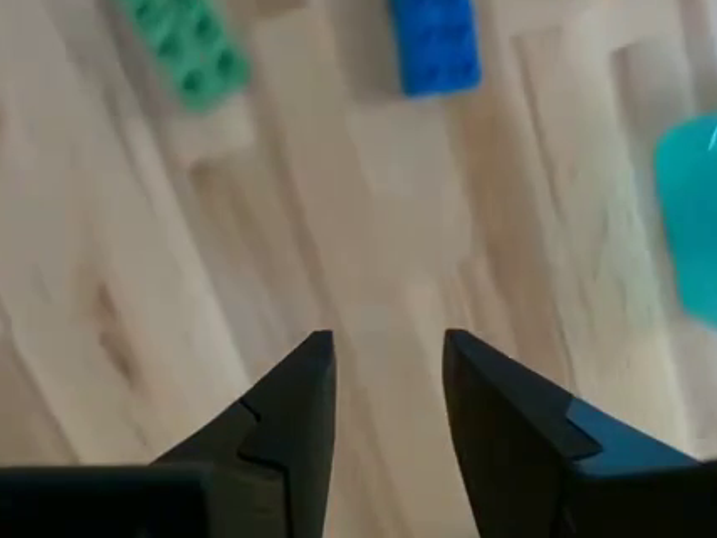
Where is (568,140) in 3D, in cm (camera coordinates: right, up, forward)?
(10.7, 6.6, 27.8)

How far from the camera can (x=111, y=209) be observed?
0.241 m

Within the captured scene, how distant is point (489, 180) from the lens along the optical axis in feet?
0.900

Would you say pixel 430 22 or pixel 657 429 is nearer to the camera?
pixel 430 22

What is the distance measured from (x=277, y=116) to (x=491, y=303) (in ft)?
0.472

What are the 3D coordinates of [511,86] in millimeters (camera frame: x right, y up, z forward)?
(75, 90, 267)

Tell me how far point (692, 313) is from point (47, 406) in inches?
13.43

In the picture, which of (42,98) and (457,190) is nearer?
(42,98)

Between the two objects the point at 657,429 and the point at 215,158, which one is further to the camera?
the point at 657,429

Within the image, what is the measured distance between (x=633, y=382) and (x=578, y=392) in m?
0.035

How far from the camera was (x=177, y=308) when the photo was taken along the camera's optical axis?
255mm

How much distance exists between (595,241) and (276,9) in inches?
7.85

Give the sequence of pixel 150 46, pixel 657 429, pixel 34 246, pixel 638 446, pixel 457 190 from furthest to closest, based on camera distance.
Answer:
pixel 657 429, pixel 457 190, pixel 34 246, pixel 150 46, pixel 638 446

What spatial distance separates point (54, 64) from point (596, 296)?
28.9 cm

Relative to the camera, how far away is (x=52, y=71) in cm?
22.6

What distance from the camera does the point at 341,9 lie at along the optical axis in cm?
24.5

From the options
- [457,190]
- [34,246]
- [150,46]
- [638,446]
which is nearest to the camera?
[638,446]

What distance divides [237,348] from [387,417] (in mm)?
87

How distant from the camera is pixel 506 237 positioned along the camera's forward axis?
0.925ft

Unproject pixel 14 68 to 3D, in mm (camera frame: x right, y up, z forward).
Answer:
(-146, 85, 223)

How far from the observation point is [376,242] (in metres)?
0.269

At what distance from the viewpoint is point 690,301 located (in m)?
0.303

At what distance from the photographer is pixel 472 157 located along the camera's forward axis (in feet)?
0.886
